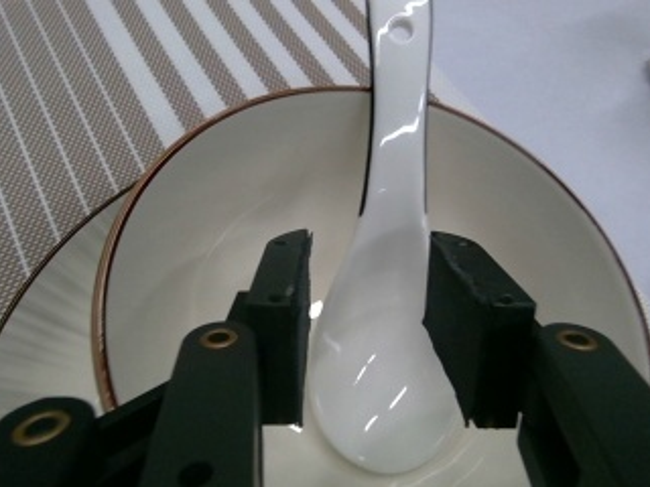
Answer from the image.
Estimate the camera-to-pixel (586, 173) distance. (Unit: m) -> I'd say 0.218 meters.
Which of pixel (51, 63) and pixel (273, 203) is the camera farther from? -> It's pixel (51, 63).
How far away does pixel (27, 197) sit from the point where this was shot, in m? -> Approximately 0.168 meters.
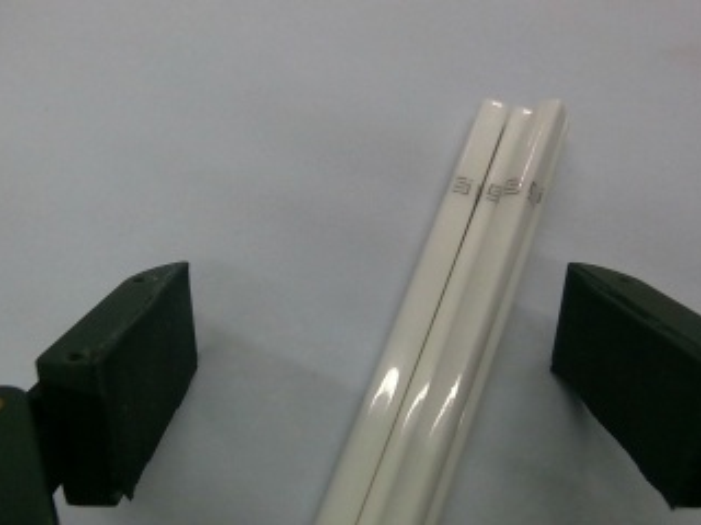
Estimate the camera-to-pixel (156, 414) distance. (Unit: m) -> I'd say 0.073 meters.
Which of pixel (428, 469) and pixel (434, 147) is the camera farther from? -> It's pixel (434, 147).
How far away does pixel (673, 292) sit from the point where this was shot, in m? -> Approximately 0.114 meters.
